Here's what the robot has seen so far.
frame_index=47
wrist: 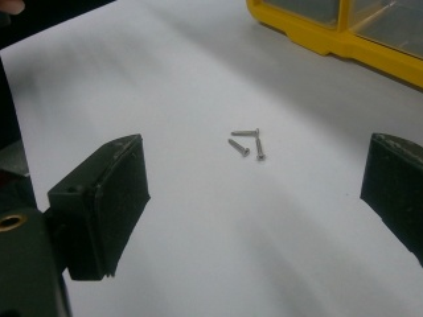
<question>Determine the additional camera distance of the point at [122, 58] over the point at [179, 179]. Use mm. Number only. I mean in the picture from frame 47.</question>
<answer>155</answer>
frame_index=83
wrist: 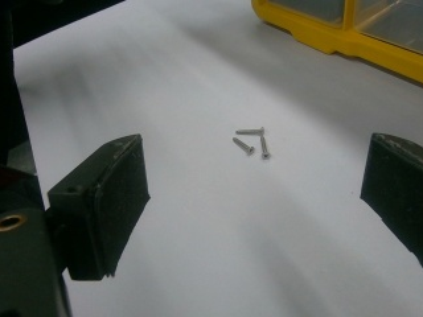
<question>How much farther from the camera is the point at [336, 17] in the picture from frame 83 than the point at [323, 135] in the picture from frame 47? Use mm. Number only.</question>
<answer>40</answer>
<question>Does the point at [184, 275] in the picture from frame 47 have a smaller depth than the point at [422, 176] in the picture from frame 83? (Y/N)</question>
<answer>N</answer>
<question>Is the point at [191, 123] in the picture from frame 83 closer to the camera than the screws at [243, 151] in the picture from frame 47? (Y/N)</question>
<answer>N</answer>
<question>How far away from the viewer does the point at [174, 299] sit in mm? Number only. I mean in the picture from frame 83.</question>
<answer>171</answer>
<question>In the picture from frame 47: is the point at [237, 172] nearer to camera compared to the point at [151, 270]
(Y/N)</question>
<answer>N</answer>
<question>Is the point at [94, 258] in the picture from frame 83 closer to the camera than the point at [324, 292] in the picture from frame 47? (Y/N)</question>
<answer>Y</answer>
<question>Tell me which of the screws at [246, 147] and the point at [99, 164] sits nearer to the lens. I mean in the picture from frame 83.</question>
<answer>point at [99, 164]</answer>
